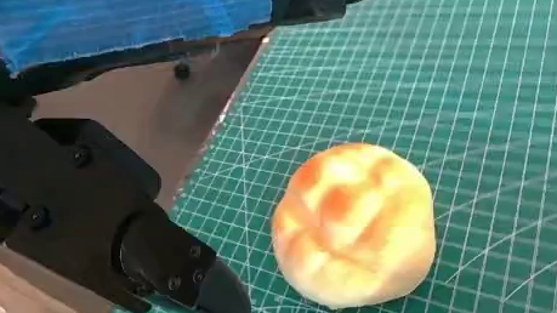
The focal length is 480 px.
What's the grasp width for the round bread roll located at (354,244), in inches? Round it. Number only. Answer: 3
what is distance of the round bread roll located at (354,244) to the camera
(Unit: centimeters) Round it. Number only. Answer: 20
